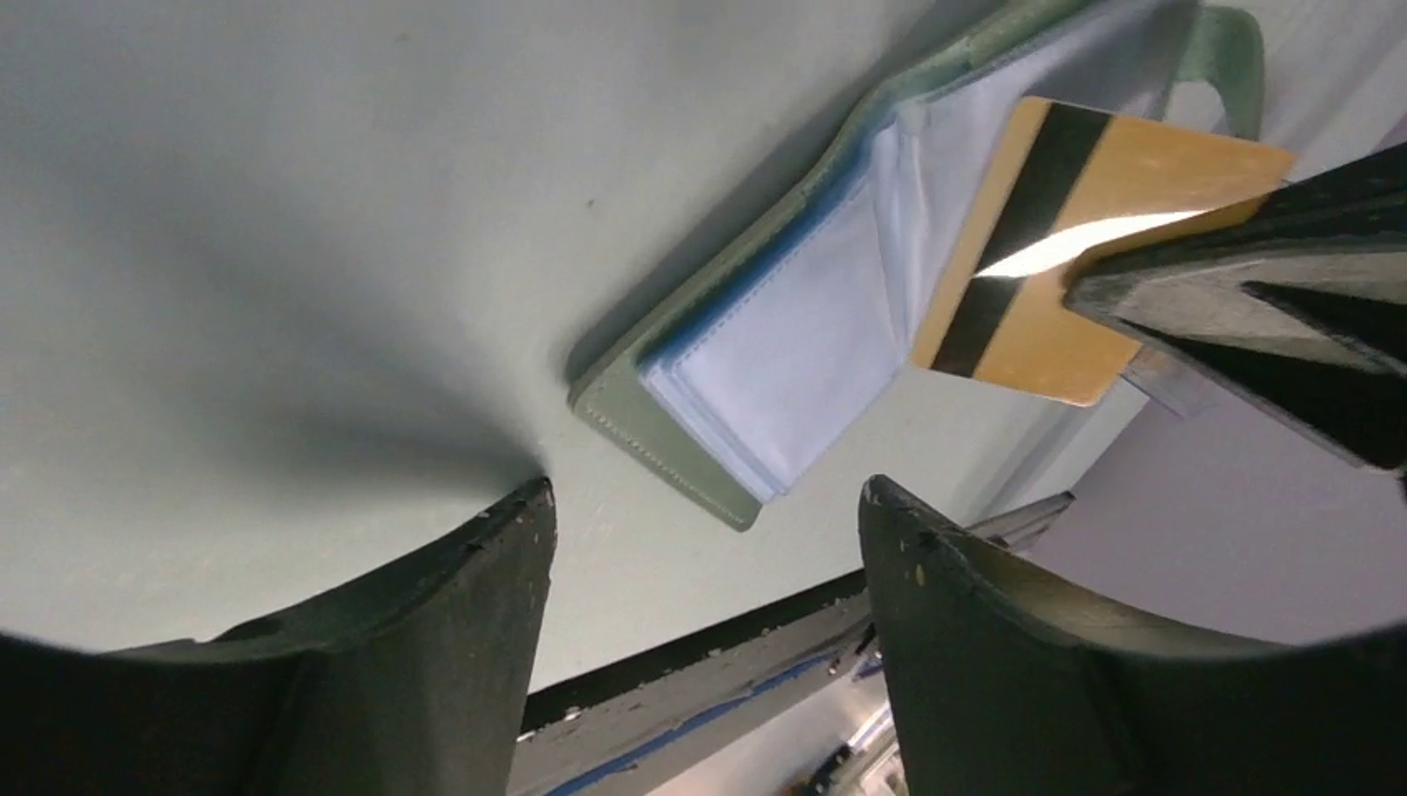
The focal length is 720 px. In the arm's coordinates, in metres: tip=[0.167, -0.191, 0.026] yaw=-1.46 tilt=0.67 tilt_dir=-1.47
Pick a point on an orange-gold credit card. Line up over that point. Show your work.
Orange-gold credit card: pixel (1105, 183)
Going straight down, the gripper lands at: (651, 437)
Gap right in the image ≈ 0.105 m
Gap up in the image ≈ 0.038 m
Image right, in the arm's axes = (cos(yaw), sin(yaw)) = (cos(-1.46), sin(-1.46)) = (0.111, -0.994)
Image up, in the arm's axes = (-sin(yaw), cos(yaw)) = (0.994, 0.111)
Move = gap right × image right + gap up × image up = 0.105 × (0.111, -0.994) + 0.038 × (0.994, 0.111) = (0.049, -0.100) m
Goal = tip + move = (0.167, -0.191) + (0.049, -0.100) = (0.216, -0.291) m
Length of the move = √(0.049² + (-0.100)²) = 0.111 m
Lined up to begin with (within 0.02 m)? 0.111 ≥ 0.02, so no
